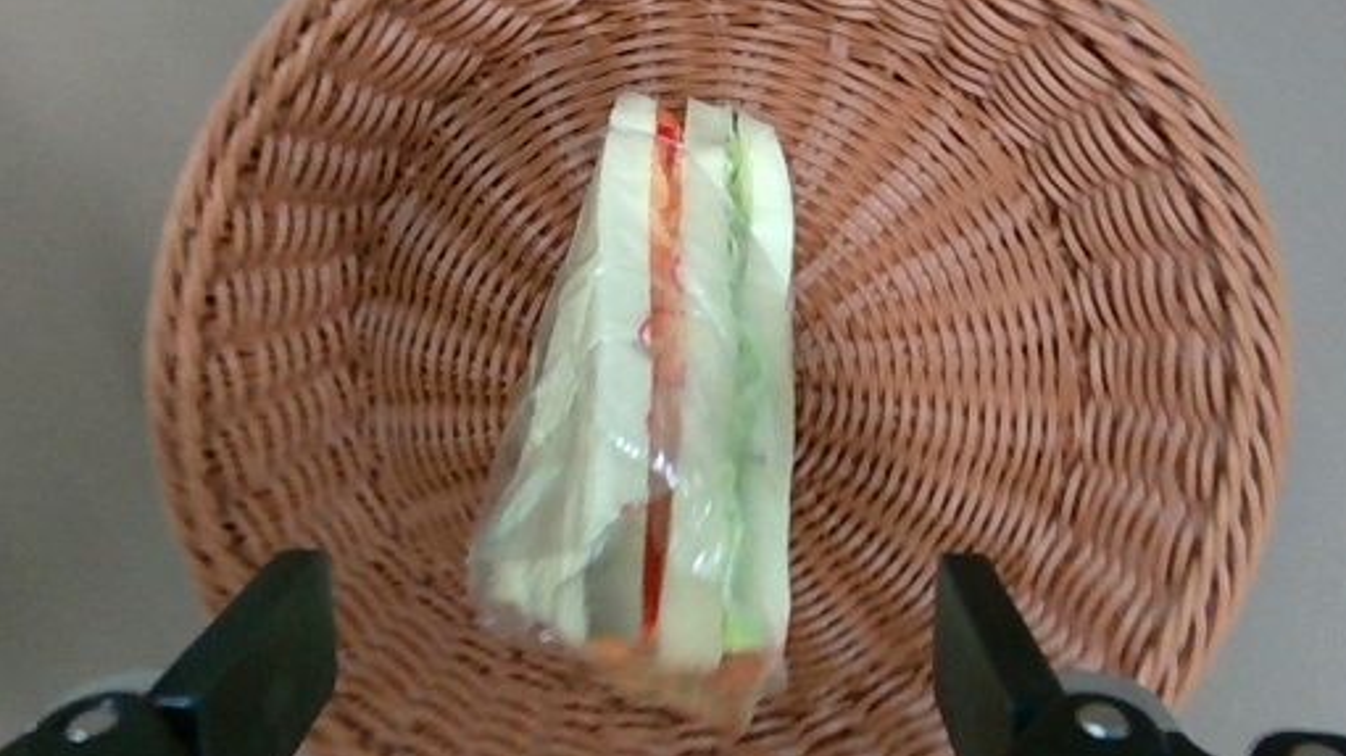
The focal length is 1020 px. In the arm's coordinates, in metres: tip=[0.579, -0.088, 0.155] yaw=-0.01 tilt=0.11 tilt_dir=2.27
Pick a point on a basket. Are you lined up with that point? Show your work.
Basket: at (1041, 320)
Spot straight below the gripper: (667, 494)
Offset right in the image ≈ 0.097 m
Offset up in the image ≈ 0.017 m
Image right, in the arm's axes = (cos(yaw), sin(yaw)) = (cos(-0.01), sin(-0.01)) = (1.000, -0.010)
Image up, in the arm's axes = (-sin(yaw), cos(yaw)) = (0.010, 1.000)
Move = offset right × image right + offset up × image up = 0.097 × (1.000, -0.010) + 0.017 × (0.010, 1.000) = (0.097, 0.016) m
Goal = tip + move = (0.579, -0.088) + (0.097, 0.016) = (0.676, -0.072) m
Length of the move = √(0.097² + 0.016²) = 0.098 m
Lined up (within 0.02 m)? 0.098 ≥ 0.02, so no
